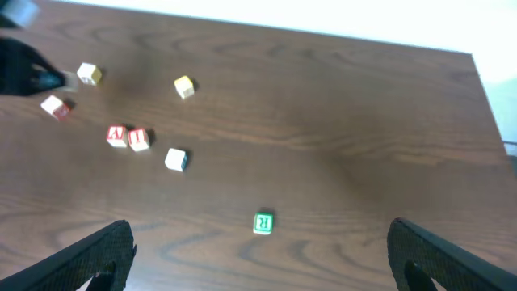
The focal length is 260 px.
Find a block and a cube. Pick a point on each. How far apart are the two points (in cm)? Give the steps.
Block: at (176, 158), depth ~ 49.2 cm
Cube: at (117, 132), depth ~ 50.4 cm
Gap in the image plane ~ 12.9 cm
Depth gap = 50.4 - 49.2 = 1.2 cm
Total distance = sqrt(gap in the image plane**2 + depth gap**2) = sqrt(12.9**2 + 1.2**2) = 13.0 cm
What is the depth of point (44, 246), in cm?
44.1
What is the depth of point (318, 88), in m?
0.621
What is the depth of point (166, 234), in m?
0.463
